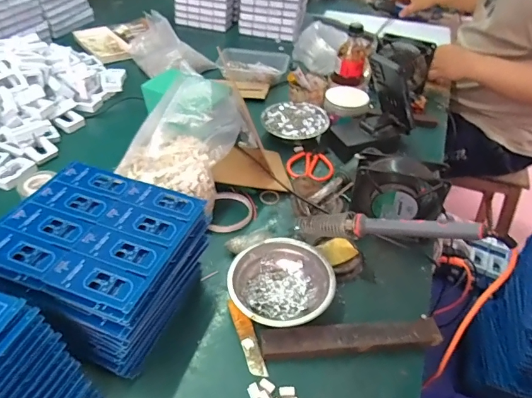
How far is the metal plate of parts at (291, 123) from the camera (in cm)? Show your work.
Opposite edges: (260, 121), (330, 122)
Real span parallel to the image plane: about 13.3 cm
Span in pixels = sqrt((330 - 260)^2 + (122 - 121)^2) = 70 px
Focal length: about 400 px
Distance from the camera = focal length * real span / span in pixels = 400 * 13.3 / 70 = 76.0 cm
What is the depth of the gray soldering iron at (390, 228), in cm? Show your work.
Opposite edges: (297, 225), (483, 227)
Real span parallel to the image plane: about 21.3 cm
Span in pixels = sqrt((483 - 297)^2 + (227 - 225)^2) = 186 px
Distance from the camera = focal length * real span / span in pixels = 400 * 21.3 / 186 = 45.8 cm
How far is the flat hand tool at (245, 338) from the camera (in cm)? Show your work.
Opposite edges: (230, 299), (256, 376)
Real span parallel to the image plane: about 9.4 cm
Span in pixels = sqrt((256 - 230)^2 + (376 - 299)^2) = 81 px
Distance from the camera = focal length * real span / span in pixels = 400 * 9.4 / 81 = 46.4 cm
